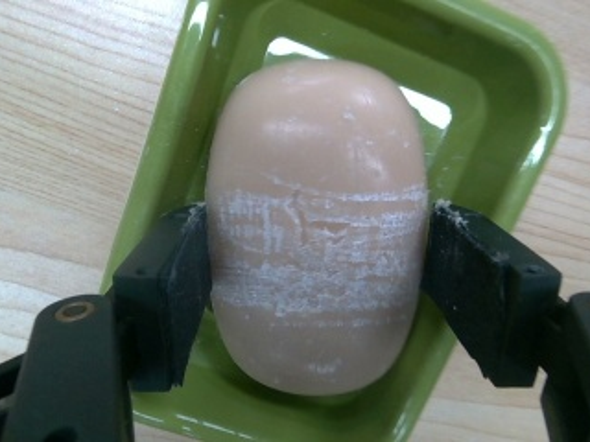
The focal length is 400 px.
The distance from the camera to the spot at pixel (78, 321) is 62 millimetres.
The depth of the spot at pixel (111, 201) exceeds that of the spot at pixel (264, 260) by 46 millimetres.
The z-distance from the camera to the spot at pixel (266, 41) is 113 millimetres.
